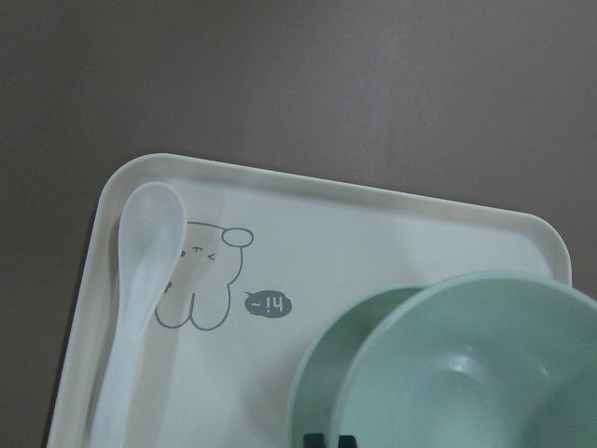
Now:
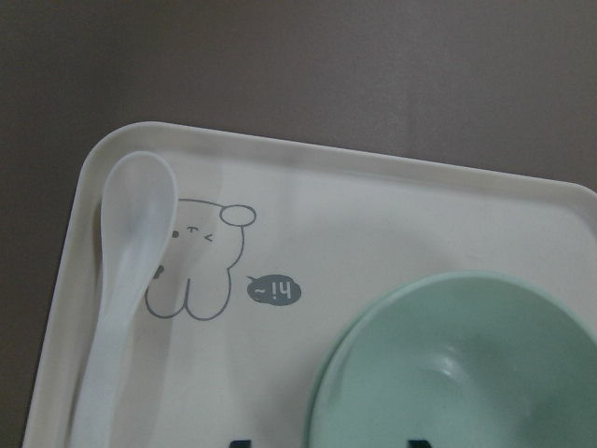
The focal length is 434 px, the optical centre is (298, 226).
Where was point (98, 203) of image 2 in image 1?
[114, 225]
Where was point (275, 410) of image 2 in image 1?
[268, 409]
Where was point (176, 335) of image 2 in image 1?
[182, 343]
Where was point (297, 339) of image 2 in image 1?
[287, 347]
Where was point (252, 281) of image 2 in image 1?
[249, 296]
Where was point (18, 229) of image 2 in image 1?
[41, 247]
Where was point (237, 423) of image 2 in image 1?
[235, 420]
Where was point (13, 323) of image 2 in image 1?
[37, 332]
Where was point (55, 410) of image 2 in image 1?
[76, 409]
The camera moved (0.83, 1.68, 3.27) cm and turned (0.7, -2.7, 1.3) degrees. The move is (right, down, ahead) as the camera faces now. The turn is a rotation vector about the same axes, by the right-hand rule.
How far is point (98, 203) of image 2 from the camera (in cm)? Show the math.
Match in image 1: (114, 225)
Lens distortion: small
Without the rotation = (114, 225) rotated by (-0.7, 2.7, -1.3) degrees = (138, 234)
Parallax in x = 138 - 98 = 40 px
Pixels from centre = 138 - 298 = -160 px
Depth = (focal length * move right - pixels from centre * move ahead) / parallax = (434 * 0.83 - (-160) * 3.27) / 40 = (360.22 - (-523.2)) / 40 = 883.42 / 40 = 22.1 cm
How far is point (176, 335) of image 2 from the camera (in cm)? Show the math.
Match in image 1: (182, 343)
Lens distortion: small
Without the rotation = (182, 343) rotated by (-0.7, 2.7, -1.3) degrees = (206, 350)
Parallax in x = 206 - 176 = 30 px
Pixels from centre = 206 - 298 = -92 px
Depth = (focal length * move right - pixels from centre * move ahead) / parallax = (434 * 0.83 - (-92) * 3.27) / 30 = (360.22 - (-300.84)) / 30 = 661.06 / 30 = 22.0 cm
